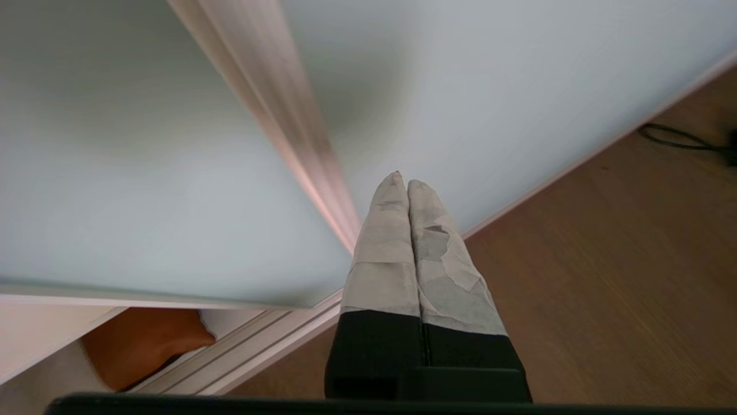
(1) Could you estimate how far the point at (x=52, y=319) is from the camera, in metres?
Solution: 0.386
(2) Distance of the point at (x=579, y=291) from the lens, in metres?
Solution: 0.947
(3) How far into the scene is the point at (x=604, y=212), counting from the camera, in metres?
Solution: 1.004
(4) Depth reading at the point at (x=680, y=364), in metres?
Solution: 0.898
